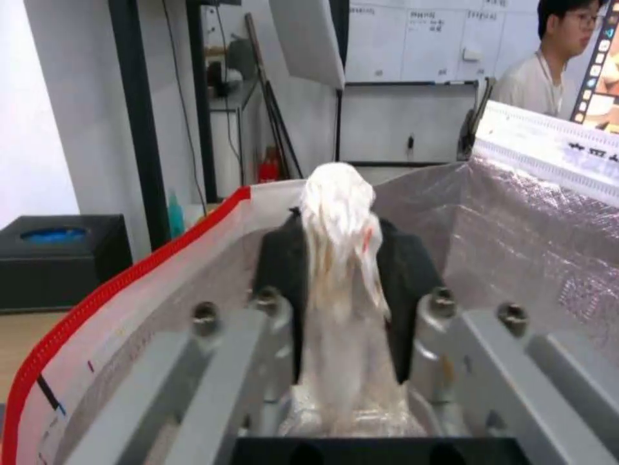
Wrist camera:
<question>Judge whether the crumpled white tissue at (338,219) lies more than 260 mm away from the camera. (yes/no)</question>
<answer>no</answer>
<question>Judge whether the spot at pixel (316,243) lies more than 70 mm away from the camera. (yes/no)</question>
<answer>yes</answer>
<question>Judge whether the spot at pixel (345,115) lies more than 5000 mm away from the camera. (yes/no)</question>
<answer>no</answer>
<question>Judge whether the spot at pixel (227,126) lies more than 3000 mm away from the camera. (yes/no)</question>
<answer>no</answer>
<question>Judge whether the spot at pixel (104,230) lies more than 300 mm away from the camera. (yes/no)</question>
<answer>yes</answer>
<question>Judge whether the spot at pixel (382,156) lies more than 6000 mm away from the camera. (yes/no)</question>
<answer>no</answer>
